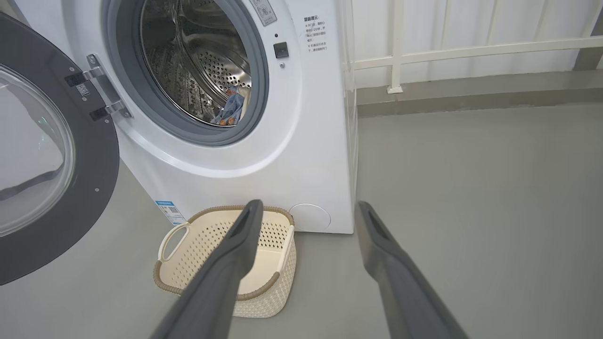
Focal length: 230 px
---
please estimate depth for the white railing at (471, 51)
92.2 cm

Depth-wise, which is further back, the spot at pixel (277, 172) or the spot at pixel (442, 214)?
the spot at pixel (442, 214)

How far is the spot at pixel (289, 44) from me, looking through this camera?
35.6 cm

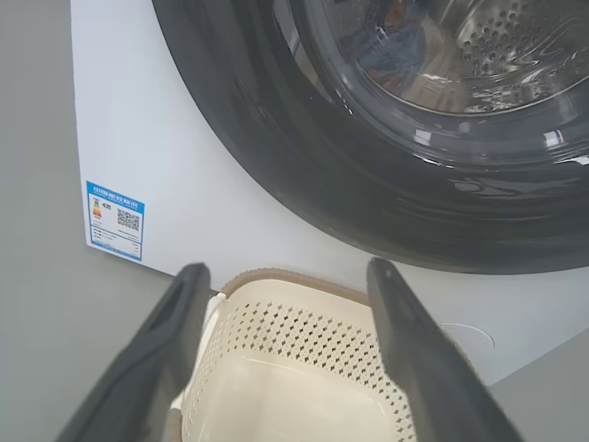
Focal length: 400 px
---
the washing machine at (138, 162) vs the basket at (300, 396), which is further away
the basket

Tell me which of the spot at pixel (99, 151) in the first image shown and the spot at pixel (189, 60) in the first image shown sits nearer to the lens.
the spot at pixel (99, 151) in the first image shown

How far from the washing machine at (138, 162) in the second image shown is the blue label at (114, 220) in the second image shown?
10.4 cm

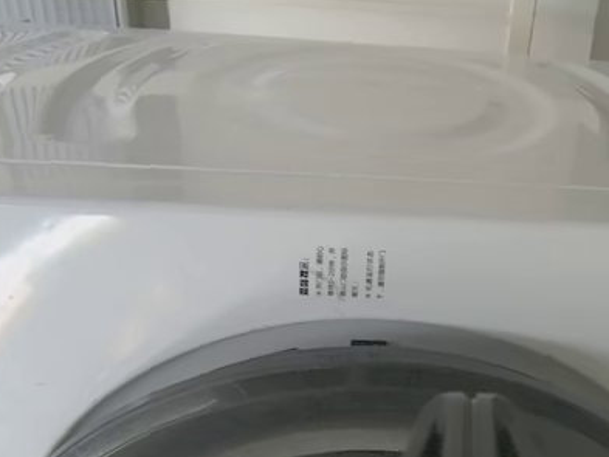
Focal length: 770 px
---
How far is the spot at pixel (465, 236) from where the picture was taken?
36.6 cm

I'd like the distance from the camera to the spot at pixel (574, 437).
35.7 cm

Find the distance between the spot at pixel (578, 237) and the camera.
35.7 cm

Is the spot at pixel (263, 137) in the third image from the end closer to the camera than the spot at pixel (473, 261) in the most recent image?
no

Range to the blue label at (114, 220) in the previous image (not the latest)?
45.3 cm

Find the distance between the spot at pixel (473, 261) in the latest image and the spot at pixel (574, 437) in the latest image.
10.2 cm

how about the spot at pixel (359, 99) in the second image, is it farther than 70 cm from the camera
no

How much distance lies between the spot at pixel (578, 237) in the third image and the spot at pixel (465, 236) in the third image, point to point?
5.5 cm

